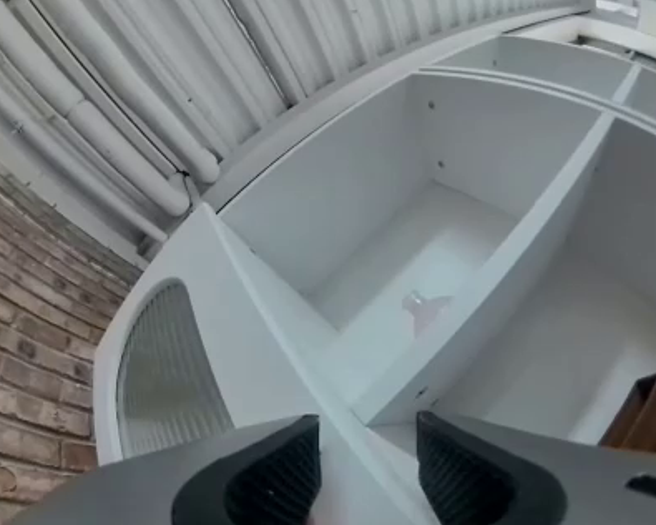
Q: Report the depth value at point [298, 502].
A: Its depth is about 71 mm.
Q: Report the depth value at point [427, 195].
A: Its depth is about 516 mm.
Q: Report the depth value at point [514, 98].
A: Its depth is about 250 mm.
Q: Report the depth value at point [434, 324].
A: Its depth is about 132 mm.
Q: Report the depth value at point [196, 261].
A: Its depth is about 208 mm.
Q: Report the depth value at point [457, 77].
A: Its depth is about 302 mm.
